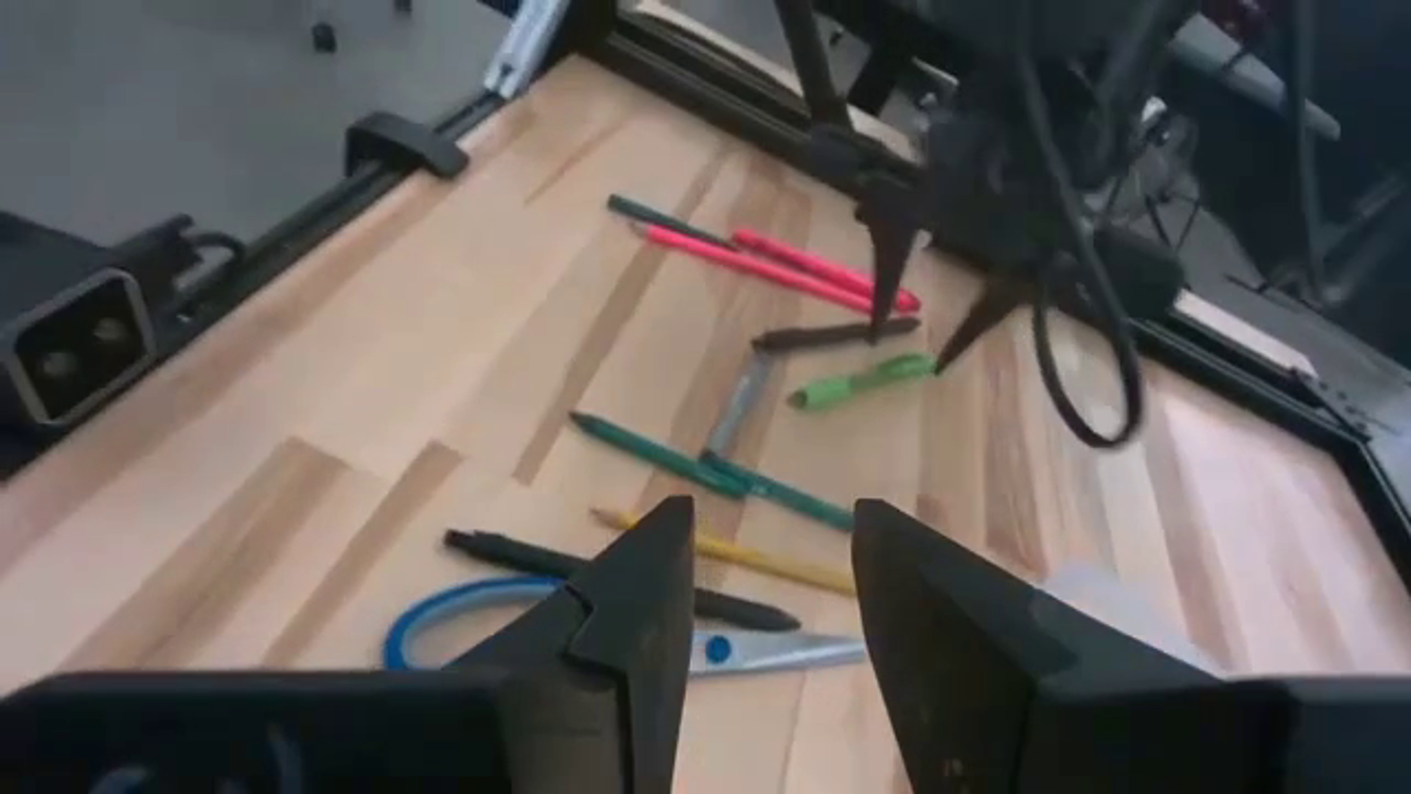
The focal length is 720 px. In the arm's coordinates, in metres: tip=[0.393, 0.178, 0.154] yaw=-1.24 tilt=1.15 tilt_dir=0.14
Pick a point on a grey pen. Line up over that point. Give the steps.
Grey pen: at (752, 382)
Where the gripper would land: below the image
Gap right in the image ≈ 0.083 m
Gap up in the image ≈ 0.211 m
Image right, in the arm's axes = (cos(yaw), sin(yaw)) = (cos(-1.24), sin(-1.24)) = (0.325, -0.946)
Image up, in the arm's axes = (-sin(yaw), cos(yaw)) = (0.946, 0.325)
Move = gap right × image right + gap up × image up = 0.083 × (0.325, -0.946) + 0.211 × (0.946, 0.325) = (0.227, -0.010) m
New position = tip + move = (0.393, 0.178) + (0.227, -0.010) = (0.620, 0.168) m
Length of the move = √(0.227² + (-0.010)²) = 0.227 m
Lined up already (within 0.02 m)? 0.227 ≥ 0.02, so no
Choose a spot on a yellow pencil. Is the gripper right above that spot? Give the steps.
Yellow pencil: at (717, 550)
Where the gripper would land: below the image
Gap right in the image ≈ 0.062 m
Gap up in the image ≈ 0.101 m
Image right, in the arm's axes = (cos(yaw), sin(yaw)) = (cos(-1.24), sin(-1.24)) = (0.325, -0.946)
Image up, in the arm's axes = (-sin(yaw), cos(yaw)) = (0.946, 0.325)
Move = gap right × image right + gap up × image up = 0.062 × (0.325, -0.946) + 0.101 × (0.946, 0.325) = (0.116, -0.026) m
New position = tip + move = (0.393, 0.178) + (0.116, -0.026) = (0.509, 0.152) m
Length of the move = √(0.116² + (-0.026)²) = 0.119 m
Lined up (within 0.02 m)? 0.119 ≥ 0.02, so no
